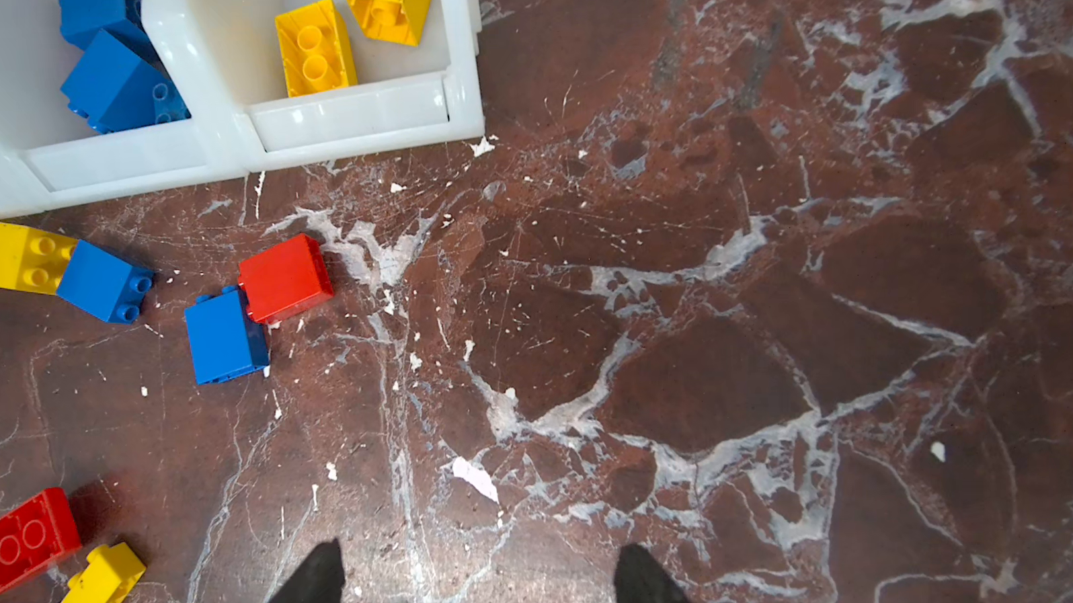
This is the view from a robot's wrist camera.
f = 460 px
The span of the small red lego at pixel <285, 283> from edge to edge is 4.2 centimetres.
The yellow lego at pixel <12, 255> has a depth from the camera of 23.8 centimetres.
